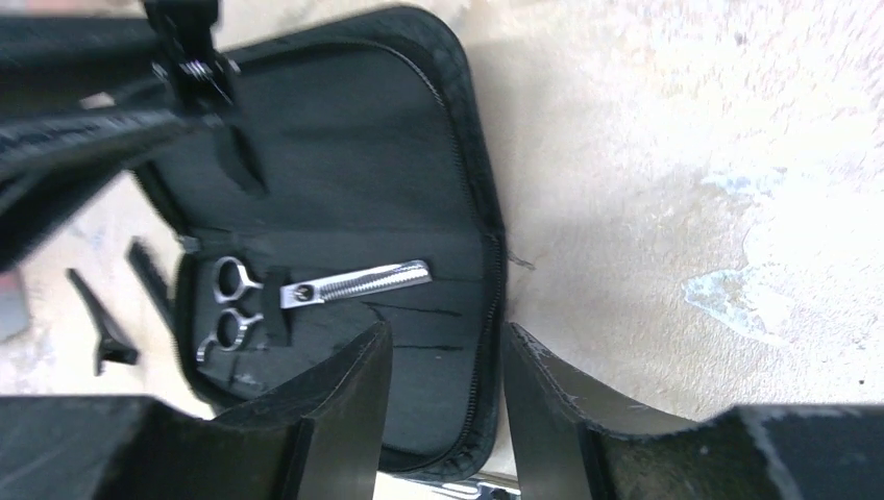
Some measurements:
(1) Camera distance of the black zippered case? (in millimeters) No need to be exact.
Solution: 185 mm
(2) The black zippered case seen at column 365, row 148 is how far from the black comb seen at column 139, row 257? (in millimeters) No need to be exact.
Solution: 231 mm
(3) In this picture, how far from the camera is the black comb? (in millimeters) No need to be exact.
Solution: 316 mm
